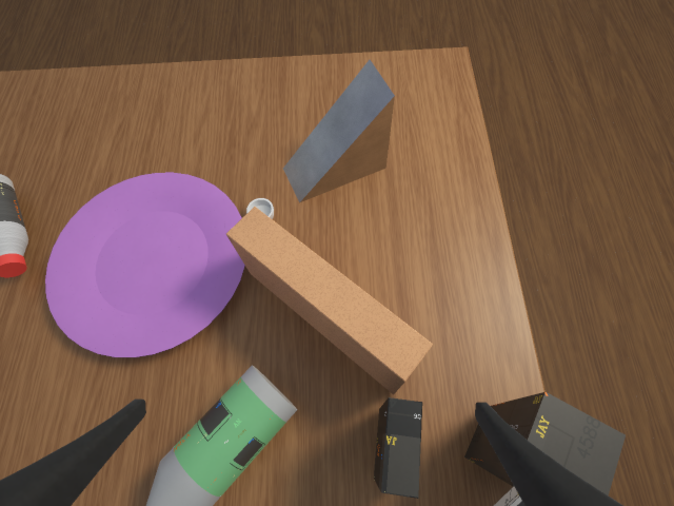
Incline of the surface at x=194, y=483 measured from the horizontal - 21 deg
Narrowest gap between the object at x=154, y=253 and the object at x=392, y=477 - 0.201 meters
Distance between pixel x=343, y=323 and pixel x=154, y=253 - 0.283 meters
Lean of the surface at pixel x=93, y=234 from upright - 74 deg
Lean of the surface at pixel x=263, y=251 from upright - 90 deg
